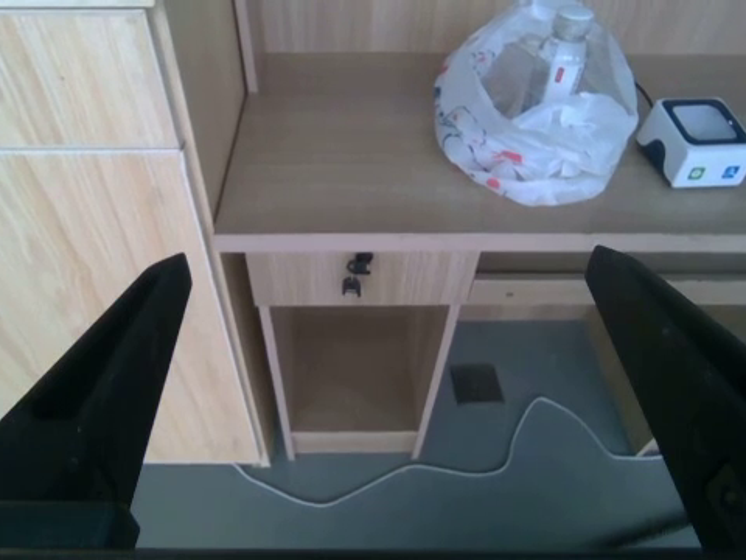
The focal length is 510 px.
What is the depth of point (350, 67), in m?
0.73
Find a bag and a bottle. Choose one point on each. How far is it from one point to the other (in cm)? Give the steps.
Bag: at (541, 153), depth ≈ 51.4 cm
Bottle: at (561, 61), depth ≈ 49.8 cm
Difference in the image plane ≈ 8.7 cm
Depth difference = 51.4 - 49.8 = 1.6 cm
Total distance = √(difference in the image plane² + depth difference²) = √(8.7² + 1.6²) = 8.8 cm
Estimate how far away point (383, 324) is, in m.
1.05
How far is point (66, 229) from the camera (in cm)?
50.4
